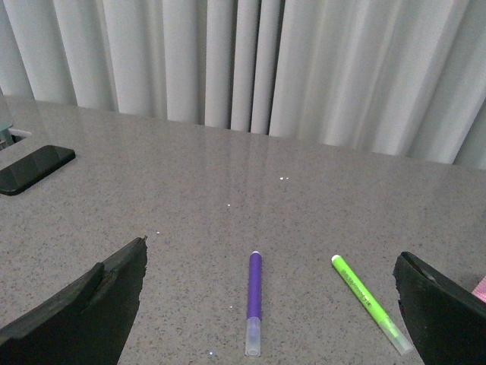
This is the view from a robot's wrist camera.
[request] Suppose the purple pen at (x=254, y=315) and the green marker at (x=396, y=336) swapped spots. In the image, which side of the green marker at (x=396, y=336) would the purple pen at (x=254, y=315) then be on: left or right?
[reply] Right.
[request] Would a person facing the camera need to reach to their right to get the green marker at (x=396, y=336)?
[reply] No.
